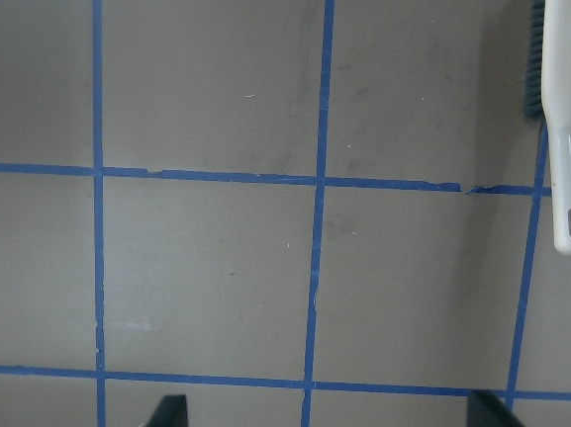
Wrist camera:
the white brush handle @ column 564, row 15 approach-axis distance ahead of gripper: 29 centimeters
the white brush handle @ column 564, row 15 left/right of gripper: right
